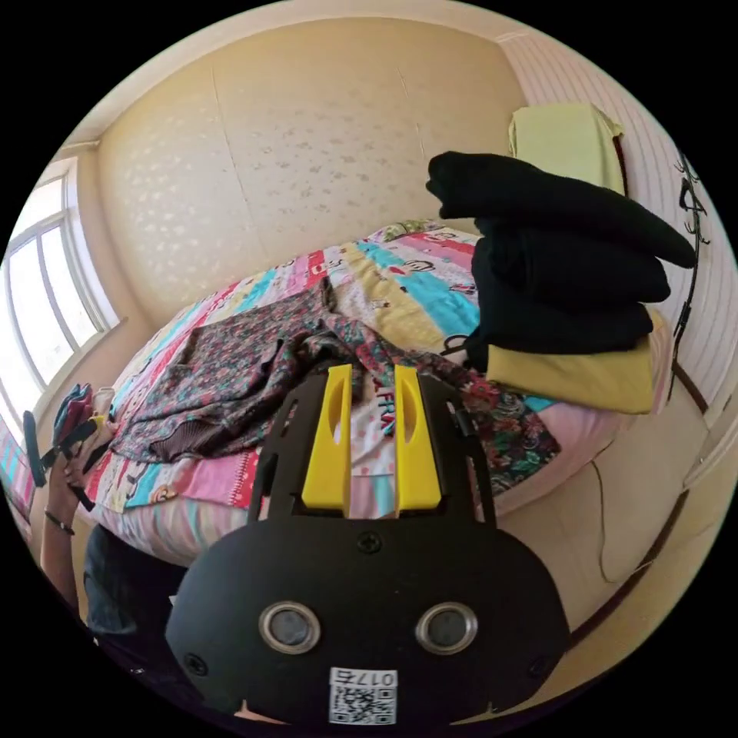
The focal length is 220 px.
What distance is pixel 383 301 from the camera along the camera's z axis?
1.928 ft

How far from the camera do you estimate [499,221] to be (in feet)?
0.544

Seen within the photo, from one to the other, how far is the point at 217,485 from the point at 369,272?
0.836 meters

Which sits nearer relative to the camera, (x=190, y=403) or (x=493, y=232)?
(x=493, y=232)

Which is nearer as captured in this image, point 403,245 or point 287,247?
point 403,245

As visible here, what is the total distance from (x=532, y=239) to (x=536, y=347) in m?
0.141

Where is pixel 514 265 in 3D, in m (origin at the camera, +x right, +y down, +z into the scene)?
(0.156, -0.117, 0.181)

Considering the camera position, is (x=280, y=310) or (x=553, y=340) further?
(x=280, y=310)

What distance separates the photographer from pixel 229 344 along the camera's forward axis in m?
0.611

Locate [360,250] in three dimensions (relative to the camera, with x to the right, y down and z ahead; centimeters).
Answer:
(-4.8, -80.3, 125.3)

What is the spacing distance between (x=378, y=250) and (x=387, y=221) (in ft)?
2.014

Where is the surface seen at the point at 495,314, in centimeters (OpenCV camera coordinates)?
(16.8, -8.0, 25.1)

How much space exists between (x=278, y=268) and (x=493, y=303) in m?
1.589

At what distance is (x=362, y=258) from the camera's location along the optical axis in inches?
42.16

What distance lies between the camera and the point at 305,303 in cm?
65.5

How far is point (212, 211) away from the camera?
3.660 feet

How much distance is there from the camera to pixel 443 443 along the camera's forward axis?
75 mm

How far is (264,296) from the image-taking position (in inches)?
37.60

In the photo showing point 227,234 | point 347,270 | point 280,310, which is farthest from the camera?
point 227,234

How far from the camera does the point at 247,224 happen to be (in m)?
1.275

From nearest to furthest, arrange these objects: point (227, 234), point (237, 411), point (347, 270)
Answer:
1. point (237, 411)
2. point (347, 270)
3. point (227, 234)

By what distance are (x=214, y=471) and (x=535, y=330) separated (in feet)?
1.613

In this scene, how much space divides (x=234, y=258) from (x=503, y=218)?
1.923 m
